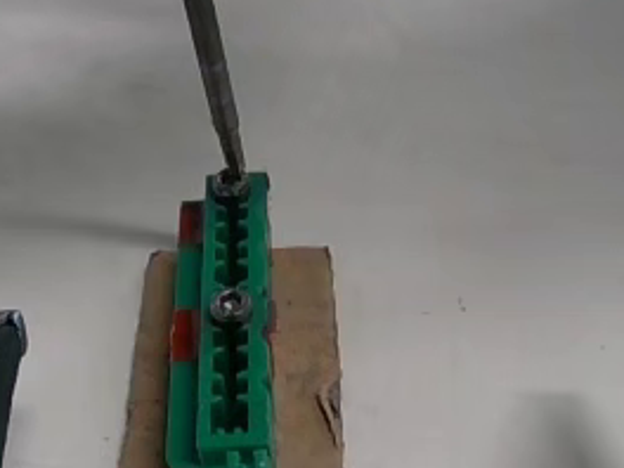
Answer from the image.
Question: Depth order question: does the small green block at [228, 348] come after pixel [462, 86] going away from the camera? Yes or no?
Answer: No.

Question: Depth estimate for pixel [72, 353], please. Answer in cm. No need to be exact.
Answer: 12 cm.

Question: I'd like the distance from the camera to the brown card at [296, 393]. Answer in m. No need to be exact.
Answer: 0.12 m.

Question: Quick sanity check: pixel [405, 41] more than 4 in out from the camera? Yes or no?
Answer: Yes.

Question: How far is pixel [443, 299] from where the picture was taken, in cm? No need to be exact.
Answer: 13 cm.

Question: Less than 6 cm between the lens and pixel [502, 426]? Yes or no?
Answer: No.

